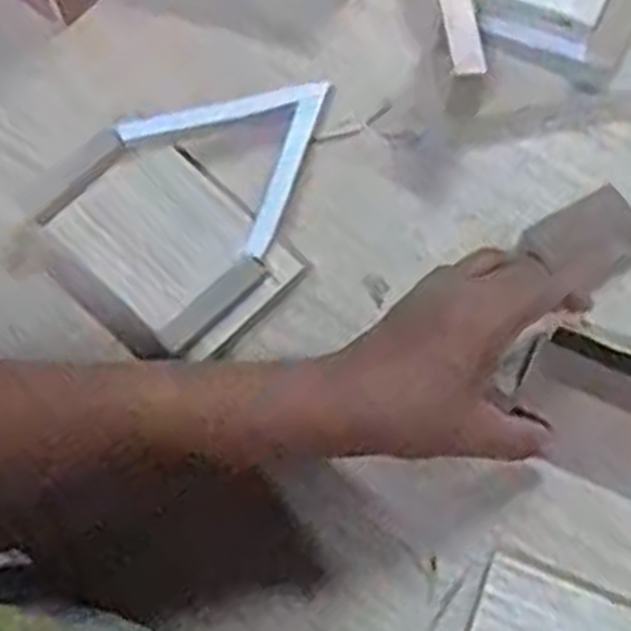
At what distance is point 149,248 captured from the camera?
1.725 ft

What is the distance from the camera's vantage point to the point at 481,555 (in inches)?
18.07

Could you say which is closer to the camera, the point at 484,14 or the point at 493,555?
the point at 493,555

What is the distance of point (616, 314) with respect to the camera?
497 mm

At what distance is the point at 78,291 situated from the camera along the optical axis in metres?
0.521

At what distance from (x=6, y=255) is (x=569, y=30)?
1.114 ft

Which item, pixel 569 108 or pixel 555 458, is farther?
pixel 569 108

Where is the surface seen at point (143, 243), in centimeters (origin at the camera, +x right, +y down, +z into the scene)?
(-9.4, -4.0, 52.6)

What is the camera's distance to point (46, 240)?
0.519 metres

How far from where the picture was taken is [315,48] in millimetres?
567

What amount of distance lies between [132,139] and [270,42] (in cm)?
11.0

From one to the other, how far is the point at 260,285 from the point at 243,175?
8.1 centimetres

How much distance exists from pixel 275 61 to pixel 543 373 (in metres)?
0.252

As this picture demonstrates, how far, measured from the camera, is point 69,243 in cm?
52.1

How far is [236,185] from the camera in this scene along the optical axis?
1.783ft

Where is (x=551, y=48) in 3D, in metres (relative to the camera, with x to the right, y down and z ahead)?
(0.138, -0.157, 0.529)

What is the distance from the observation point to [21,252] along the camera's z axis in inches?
20.40

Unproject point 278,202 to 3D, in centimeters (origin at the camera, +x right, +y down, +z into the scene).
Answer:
(-2.0, -6.2, 50.8)

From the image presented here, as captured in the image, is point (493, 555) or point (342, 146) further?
point (342, 146)

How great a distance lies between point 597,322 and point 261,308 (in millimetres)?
181

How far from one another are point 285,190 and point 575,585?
0.253 m
